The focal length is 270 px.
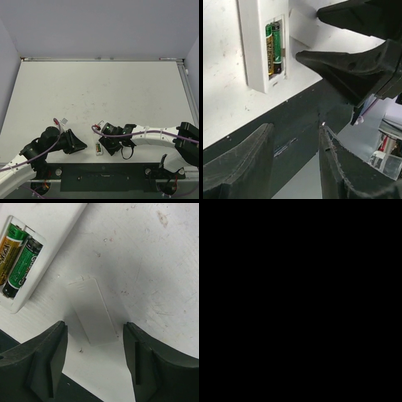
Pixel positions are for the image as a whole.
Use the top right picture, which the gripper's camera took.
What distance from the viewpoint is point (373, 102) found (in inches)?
25.64

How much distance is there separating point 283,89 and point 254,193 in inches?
7.66

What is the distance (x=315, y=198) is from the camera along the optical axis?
1.711 feet

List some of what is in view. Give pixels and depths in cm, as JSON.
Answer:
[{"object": "remote", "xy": [257, 13], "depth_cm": 18.5}]

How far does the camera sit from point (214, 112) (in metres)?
0.211

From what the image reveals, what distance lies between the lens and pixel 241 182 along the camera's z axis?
7.7 cm

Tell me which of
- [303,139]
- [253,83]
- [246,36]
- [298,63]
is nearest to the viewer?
[246,36]

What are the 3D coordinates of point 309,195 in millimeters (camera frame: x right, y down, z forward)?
(12, 169, 477)

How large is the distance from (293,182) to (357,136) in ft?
0.937

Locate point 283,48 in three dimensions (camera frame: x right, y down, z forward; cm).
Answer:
(-1.6, -4.2, 22.6)

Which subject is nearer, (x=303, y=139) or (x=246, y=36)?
(x=246, y=36)

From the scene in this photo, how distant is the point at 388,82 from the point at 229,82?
12.2cm

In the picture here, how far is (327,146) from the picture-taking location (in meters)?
0.109

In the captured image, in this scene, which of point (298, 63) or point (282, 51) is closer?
point (282, 51)

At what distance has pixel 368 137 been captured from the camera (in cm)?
76.0

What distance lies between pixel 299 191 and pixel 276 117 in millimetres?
184

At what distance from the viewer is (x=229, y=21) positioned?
0.192m

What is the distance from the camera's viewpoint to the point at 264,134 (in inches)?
4.89
